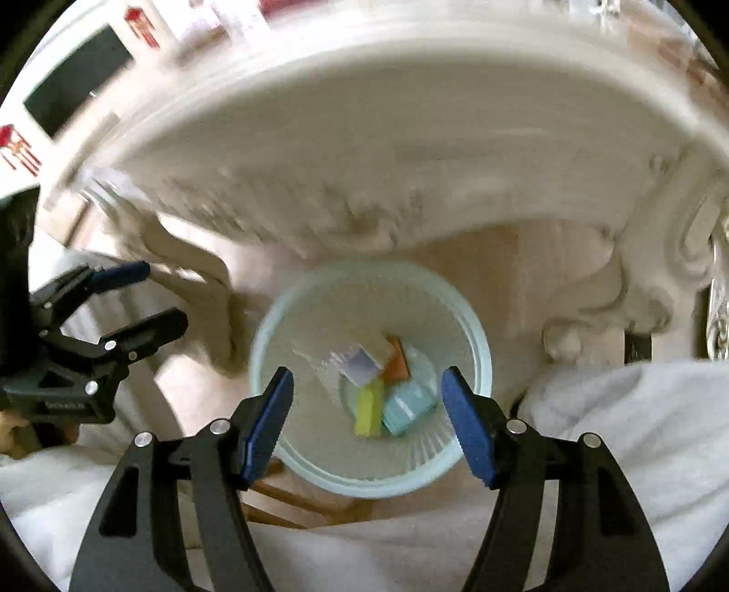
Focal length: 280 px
Operator: What is the true 3D distance from the ornate carved cream table located at x=364, y=151 to pixel x=480, y=339?
Robot: The distance is about 196 millimetres.
Operator: What's the range from the camera to the ornate carved cream table located at x=364, y=151?
Robot: The depth is 145 millimetres.
Operator: Relative to the camera, is pixel x=206, y=216 farther off than pixel x=503, y=101?
Robot: Yes.
